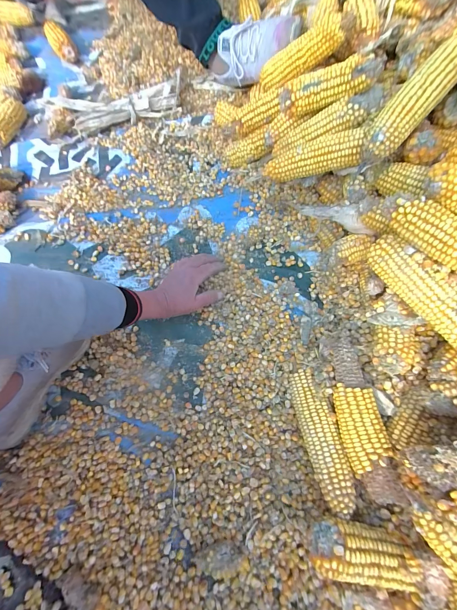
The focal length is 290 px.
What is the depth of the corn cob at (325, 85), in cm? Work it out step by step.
Edges: (279, 105), (385, 62)
Real span ~ 17.1 cm
Span in pixels = sqrt((385 - 279)**2 + (105 - 62)**2) = 114 px
Distance from the camera = focal length * real span / span in pixels = 290 * 17.1 / 114 = 43.5 cm
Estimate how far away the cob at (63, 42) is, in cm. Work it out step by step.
Edges: (46, 20), (74, 63)
Real span ~ 13.2 cm
Span in pixels = sqrt((74 - 46)**2 + (63 - 20)**2) = 51 px
Distance from the camera = focal length * real span / span in pixels = 290 * 13.2 / 51 = 75.1 cm
